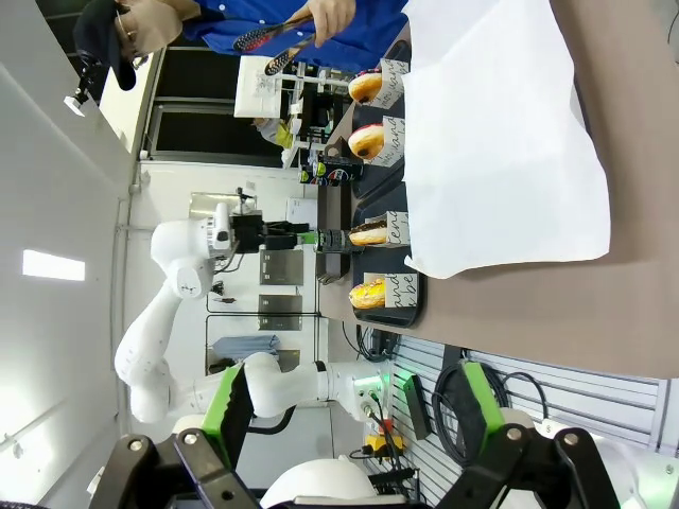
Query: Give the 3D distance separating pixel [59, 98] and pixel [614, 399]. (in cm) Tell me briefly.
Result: The estimated distance from pixel [614, 399] to pixel [59, 98] is 281 cm.
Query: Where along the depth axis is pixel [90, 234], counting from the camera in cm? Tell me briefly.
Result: The camera is separated from pixel [90, 234] by 244 cm.
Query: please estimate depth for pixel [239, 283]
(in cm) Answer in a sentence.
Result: The distance between the camera and pixel [239, 283] comes out to 329 cm.
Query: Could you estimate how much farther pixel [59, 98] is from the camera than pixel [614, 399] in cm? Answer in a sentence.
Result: Relative to the camera, pixel [59, 98] is deeper than pixel [614, 399] by 142 cm.
